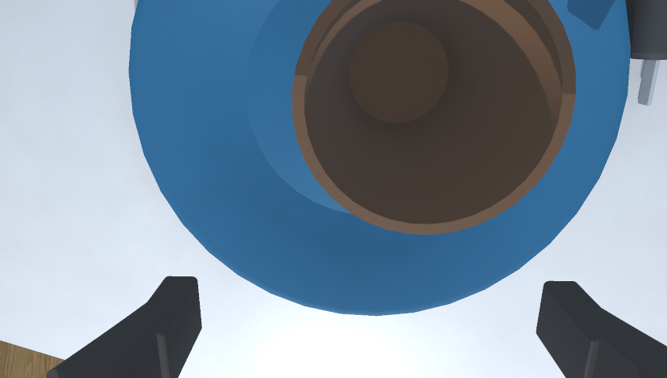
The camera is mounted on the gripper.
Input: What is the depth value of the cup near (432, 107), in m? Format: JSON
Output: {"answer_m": 0.194}
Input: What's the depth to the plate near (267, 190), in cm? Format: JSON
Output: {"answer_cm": 21.0}
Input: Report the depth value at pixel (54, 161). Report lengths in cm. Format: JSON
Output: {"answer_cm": 21.7}
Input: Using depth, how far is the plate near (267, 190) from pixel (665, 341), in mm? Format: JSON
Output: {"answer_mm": 216}
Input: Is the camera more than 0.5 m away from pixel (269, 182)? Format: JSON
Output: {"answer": false}
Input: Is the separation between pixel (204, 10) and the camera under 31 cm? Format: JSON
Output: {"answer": true}
